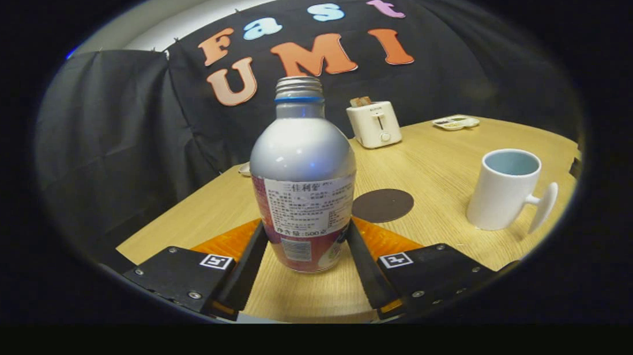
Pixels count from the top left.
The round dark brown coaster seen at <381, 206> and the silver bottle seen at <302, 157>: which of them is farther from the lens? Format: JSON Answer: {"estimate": "round dark brown coaster"}
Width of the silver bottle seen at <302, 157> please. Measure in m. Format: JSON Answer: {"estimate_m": 0.057}
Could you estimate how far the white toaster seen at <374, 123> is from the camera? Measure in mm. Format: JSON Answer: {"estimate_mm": 482}
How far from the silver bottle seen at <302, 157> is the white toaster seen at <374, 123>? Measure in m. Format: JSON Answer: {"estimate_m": 0.451}
